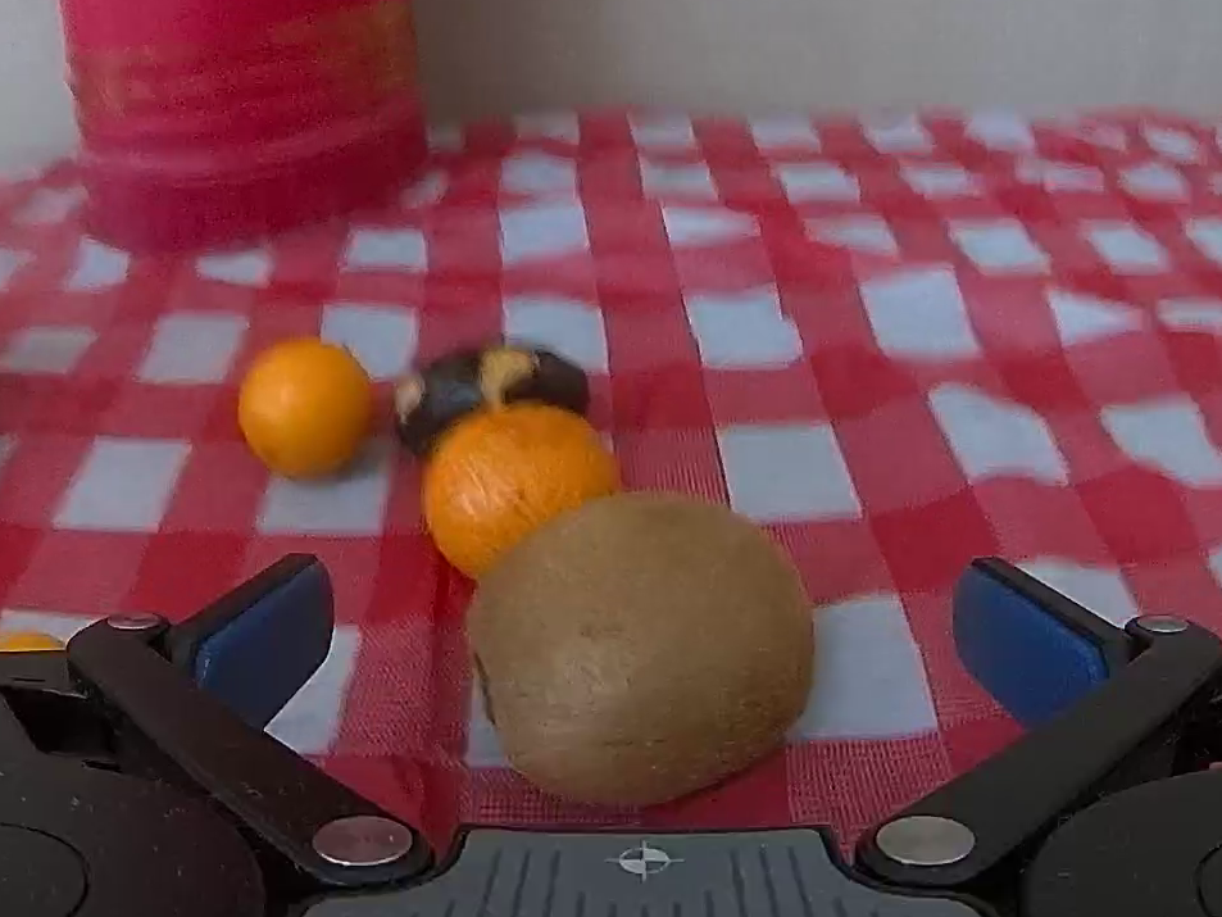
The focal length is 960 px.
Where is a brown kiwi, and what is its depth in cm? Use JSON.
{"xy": [641, 636], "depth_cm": 14.0}
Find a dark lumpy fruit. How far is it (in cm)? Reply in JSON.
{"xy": [477, 376], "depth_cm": 20.7}
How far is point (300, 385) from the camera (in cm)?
21.3
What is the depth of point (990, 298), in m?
0.29
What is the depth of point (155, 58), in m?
0.29
